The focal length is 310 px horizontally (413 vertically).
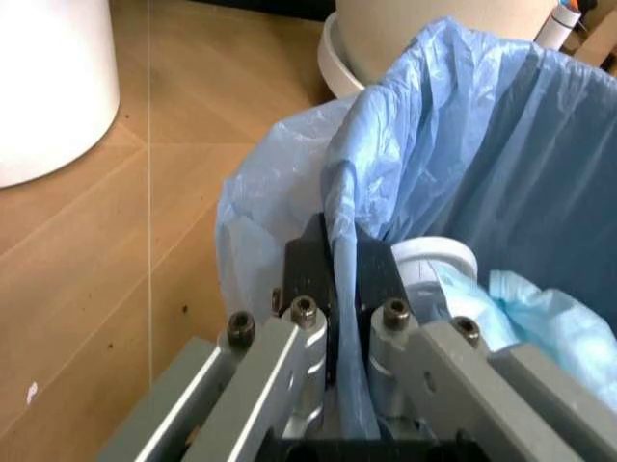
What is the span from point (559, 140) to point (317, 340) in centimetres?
18.0

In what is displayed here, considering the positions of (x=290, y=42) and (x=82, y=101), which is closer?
(x=82, y=101)

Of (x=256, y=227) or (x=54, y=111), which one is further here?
(x=54, y=111)

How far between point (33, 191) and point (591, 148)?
60.8 centimetres

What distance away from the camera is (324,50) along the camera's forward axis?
678 millimetres

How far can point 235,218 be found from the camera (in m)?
0.165

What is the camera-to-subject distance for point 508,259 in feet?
0.724

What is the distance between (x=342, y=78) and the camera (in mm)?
629

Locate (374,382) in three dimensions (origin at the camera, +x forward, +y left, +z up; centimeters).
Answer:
(9.4, -2.1, -3.4)

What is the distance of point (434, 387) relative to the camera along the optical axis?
0.074 meters

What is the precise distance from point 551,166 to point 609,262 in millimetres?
58

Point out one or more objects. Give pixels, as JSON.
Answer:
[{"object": "white round lid", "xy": [435, 260]}]

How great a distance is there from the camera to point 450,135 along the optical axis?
16.6 centimetres

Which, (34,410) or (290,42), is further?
(290,42)

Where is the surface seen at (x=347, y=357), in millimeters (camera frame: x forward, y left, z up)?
(97, -13, -29)

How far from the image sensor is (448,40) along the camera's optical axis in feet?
0.460

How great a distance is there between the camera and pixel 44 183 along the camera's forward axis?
446mm

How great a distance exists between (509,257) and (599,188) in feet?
0.191
